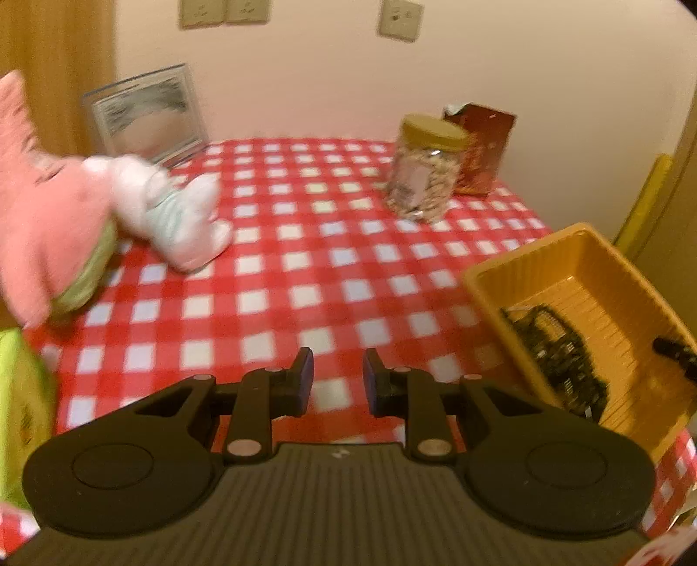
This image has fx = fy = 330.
Q: Depth reading at the white plush near 174,217 (metres)?
A: 0.268
Q: Using depth, how far is the beads near 553,348 from the tray near 580,248 (metres)?
A: 0.150
Q: Depth of the surface at 202,253 from the viewer (metres)?
A: 0.313
